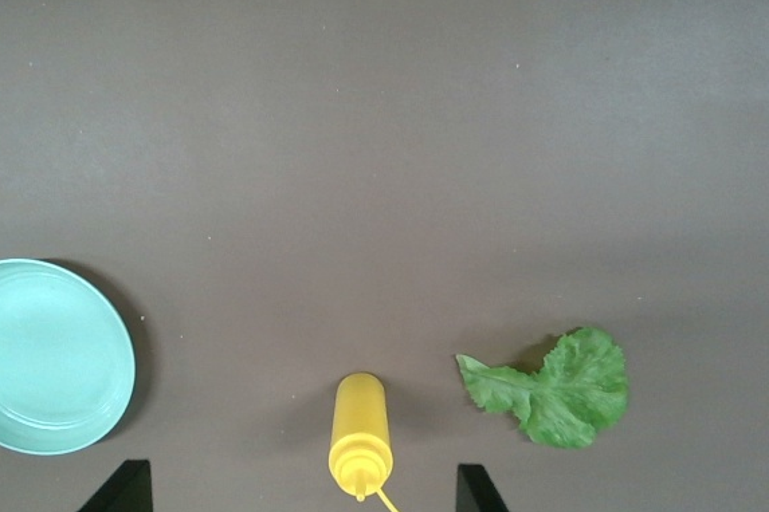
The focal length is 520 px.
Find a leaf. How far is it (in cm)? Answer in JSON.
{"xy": [576, 397], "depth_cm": 49.9}
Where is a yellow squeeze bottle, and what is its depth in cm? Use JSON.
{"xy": [361, 457], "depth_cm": 36.6}
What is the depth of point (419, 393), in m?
0.52
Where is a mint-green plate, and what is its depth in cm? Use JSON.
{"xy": [34, 363], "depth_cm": 51.7}
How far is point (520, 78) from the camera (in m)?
0.45
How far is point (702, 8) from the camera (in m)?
0.44
